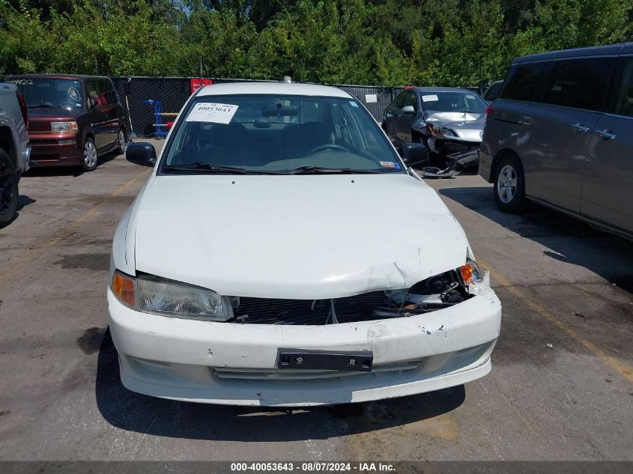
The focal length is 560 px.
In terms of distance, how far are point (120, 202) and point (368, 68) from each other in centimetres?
1867

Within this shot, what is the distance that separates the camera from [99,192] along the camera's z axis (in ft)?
29.0

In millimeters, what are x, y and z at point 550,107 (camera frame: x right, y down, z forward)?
(2700, -1492, 6441)

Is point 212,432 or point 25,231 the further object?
point 25,231

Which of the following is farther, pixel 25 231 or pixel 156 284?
pixel 25 231

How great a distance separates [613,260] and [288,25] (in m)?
18.8

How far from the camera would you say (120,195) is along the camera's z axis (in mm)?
8586

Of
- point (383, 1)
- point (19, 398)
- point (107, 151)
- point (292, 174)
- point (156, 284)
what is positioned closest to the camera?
point (156, 284)

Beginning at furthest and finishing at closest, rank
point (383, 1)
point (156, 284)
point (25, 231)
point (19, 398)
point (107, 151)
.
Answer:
1. point (383, 1)
2. point (107, 151)
3. point (25, 231)
4. point (19, 398)
5. point (156, 284)

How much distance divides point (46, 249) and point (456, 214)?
16.3 feet

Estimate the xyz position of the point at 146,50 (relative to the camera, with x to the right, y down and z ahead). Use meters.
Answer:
(-5.77, -6.33, 18.98)

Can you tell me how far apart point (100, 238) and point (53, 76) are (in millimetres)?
6030

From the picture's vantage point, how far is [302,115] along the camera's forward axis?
4.23 metres

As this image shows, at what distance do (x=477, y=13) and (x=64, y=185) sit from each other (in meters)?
19.6

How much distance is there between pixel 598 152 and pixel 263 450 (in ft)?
14.8

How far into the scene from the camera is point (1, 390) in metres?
3.14

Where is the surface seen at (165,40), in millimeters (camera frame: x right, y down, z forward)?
(-5267, -6831, 19469)

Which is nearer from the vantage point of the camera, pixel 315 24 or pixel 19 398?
pixel 19 398

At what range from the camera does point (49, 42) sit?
18.2 m

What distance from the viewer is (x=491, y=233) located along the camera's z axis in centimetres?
661

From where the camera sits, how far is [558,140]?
6.12 meters

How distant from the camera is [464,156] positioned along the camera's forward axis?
10312 millimetres

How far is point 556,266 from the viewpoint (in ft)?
18.0
